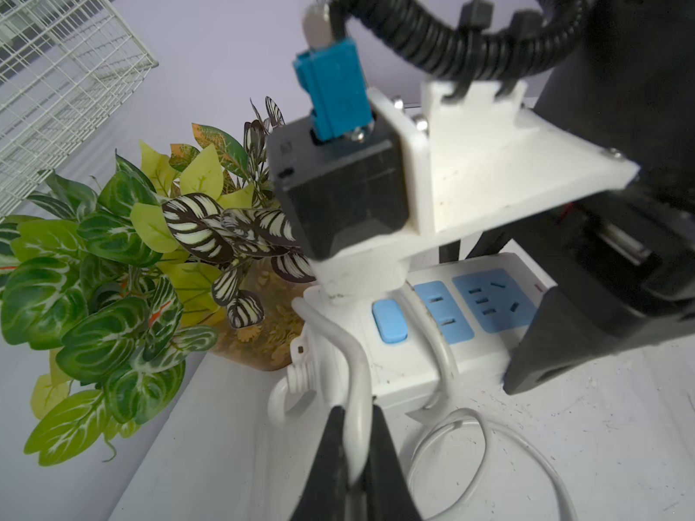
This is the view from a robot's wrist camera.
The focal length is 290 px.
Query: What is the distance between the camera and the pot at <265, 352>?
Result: approximately 382 mm
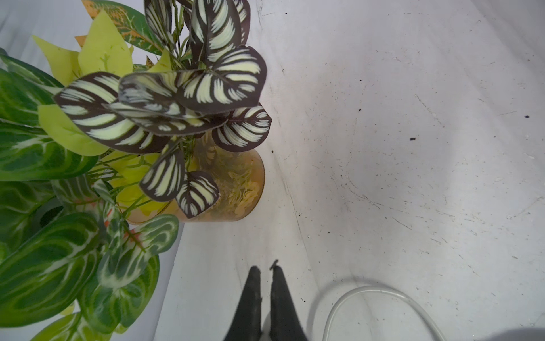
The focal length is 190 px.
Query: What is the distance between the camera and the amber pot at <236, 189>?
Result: approximately 283 mm
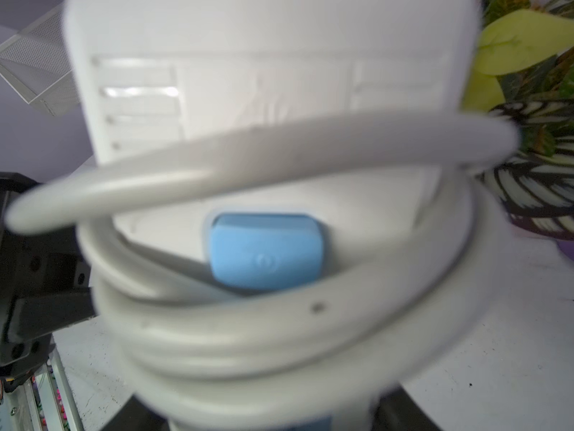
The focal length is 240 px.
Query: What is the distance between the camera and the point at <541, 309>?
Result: approximately 313 mm
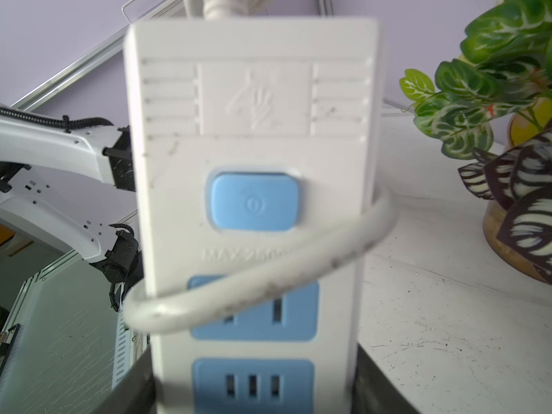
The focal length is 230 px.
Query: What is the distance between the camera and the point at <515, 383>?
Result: approximately 291 mm
